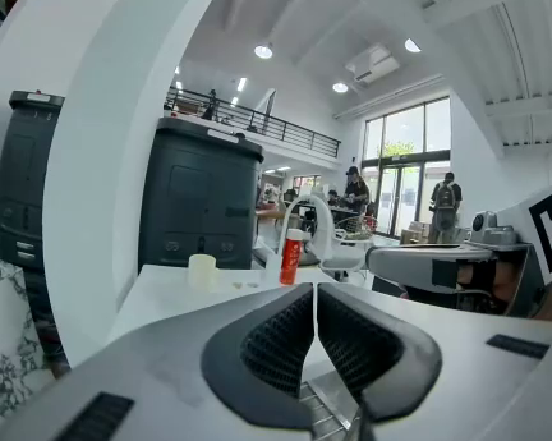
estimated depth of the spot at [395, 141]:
521 cm
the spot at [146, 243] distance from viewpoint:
69 cm
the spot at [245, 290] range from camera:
63 cm
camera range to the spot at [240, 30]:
378 cm
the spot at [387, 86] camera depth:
440 cm
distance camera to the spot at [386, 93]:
449 cm
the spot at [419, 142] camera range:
440 cm
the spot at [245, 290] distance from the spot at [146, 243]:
41 cm
